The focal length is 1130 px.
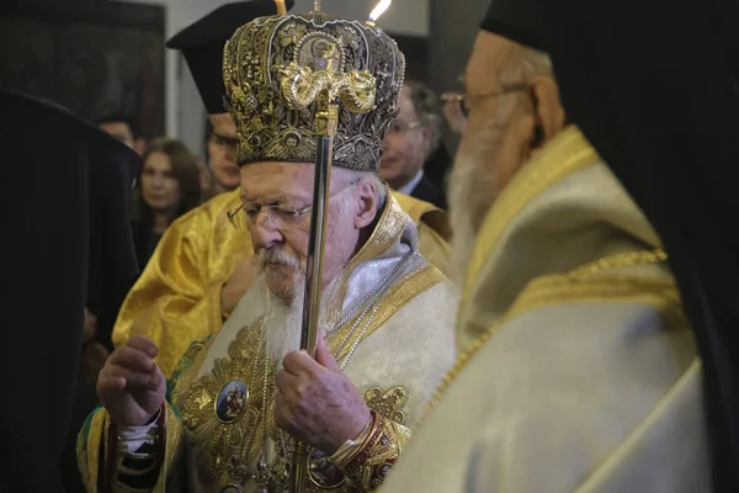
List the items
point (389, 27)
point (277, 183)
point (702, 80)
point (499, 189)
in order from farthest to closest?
point (389, 27) → point (277, 183) → point (499, 189) → point (702, 80)

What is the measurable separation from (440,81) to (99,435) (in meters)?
3.80

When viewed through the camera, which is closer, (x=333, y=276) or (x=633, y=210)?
(x=633, y=210)

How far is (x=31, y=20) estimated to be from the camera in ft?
22.3

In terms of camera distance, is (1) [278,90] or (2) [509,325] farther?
(1) [278,90]

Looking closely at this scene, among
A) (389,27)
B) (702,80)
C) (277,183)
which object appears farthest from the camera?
(389,27)

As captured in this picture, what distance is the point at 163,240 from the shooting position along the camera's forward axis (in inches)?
153

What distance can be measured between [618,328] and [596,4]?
310 millimetres

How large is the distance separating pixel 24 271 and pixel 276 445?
0.62 meters

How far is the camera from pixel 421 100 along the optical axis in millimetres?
4152

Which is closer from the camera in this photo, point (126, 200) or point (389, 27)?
point (126, 200)

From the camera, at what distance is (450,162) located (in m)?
4.83

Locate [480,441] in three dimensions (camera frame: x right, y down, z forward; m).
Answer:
(0.11, 0.18, 1.07)

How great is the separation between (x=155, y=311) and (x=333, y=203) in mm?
1553

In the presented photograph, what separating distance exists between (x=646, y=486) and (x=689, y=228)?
0.77ft

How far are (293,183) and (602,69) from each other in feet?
4.23

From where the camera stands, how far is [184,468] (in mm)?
2420

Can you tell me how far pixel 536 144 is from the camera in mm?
1216

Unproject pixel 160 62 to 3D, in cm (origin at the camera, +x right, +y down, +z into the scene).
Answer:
(-130, -114, 705)

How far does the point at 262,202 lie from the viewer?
230cm

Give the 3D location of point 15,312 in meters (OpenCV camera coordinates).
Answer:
(-0.72, 0.13, 2.31)

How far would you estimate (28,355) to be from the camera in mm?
2295

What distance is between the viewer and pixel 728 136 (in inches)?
40.4
